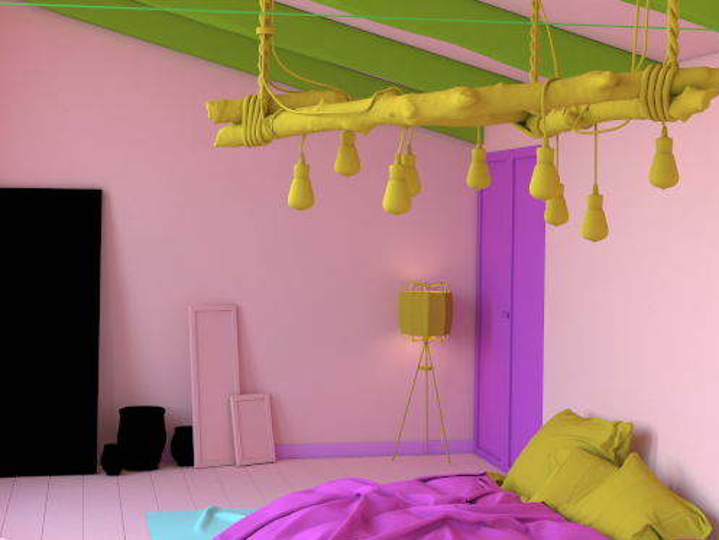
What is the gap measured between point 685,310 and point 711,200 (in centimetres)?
68

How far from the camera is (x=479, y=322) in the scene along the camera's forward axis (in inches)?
433

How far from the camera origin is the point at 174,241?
34.5 feet

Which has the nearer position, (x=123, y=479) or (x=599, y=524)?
(x=599, y=524)

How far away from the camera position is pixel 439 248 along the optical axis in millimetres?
10985

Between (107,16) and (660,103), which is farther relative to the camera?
(107,16)

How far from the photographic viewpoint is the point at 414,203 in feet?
35.8

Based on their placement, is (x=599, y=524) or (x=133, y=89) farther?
(x=133, y=89)

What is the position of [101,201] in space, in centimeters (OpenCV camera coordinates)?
(-207, -55, 1038)

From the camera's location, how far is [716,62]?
268 inches

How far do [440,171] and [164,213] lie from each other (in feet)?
7.74

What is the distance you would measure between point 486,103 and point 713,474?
3468mm

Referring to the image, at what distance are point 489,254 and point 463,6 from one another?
12.8ft

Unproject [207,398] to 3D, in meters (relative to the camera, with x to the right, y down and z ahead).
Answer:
(-1.21, 1.03, 10.41)

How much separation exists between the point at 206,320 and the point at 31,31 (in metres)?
2.69

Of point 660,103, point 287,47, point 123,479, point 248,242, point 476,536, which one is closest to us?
point 660,103

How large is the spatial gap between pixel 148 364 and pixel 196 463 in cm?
90

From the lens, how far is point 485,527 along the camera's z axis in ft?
21.9

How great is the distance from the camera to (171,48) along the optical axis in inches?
409

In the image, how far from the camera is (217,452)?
1042 centimetres

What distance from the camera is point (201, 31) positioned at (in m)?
10.3

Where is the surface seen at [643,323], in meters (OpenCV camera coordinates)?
(1.72, 0.32, 7.75)

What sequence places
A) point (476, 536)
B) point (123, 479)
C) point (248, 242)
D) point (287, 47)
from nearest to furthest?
point (476, 536) < point (287, 47) < point (123, 479) < point (248, 242)
